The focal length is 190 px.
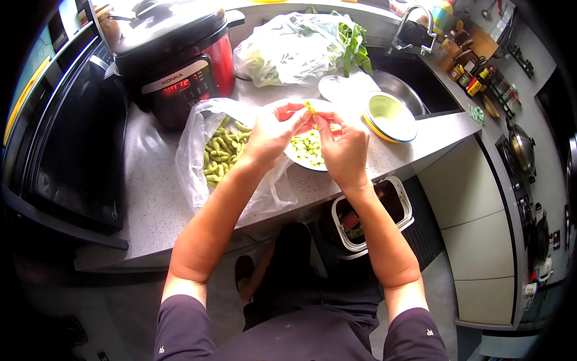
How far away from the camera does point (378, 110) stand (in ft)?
1.463

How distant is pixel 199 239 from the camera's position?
26.4 cm

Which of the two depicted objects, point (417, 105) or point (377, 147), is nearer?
point (377, 147)

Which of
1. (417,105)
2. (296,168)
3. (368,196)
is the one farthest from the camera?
(417,105)

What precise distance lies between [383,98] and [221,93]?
0.411 meters

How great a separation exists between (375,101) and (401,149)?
0.147 metres

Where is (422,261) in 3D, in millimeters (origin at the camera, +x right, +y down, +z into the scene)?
(1024, 621, 1091)

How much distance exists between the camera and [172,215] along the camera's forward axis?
336mm

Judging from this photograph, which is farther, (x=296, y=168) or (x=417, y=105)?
(x=417, y=105)

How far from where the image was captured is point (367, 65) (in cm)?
56.2

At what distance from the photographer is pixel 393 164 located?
0.423m

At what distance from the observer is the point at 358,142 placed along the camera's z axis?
0.254m

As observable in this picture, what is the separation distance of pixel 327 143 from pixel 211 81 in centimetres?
25.6

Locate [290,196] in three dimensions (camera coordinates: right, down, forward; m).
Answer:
(0.005, 0.029, 0.351)

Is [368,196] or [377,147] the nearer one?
[368,196]

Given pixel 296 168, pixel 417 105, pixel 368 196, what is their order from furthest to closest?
pixel 417 105 > pixel 296 168 > pixel 368 196

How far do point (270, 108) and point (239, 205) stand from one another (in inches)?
6.54

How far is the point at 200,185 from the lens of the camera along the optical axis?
0.331 meters

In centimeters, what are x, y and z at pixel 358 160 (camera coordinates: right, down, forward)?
(10.3, -3.0, 26.6)

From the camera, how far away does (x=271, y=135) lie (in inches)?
10.69

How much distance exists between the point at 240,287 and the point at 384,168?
2.888ft

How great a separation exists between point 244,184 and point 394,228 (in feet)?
0.875

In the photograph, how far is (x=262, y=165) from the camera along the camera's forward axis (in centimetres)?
28.1
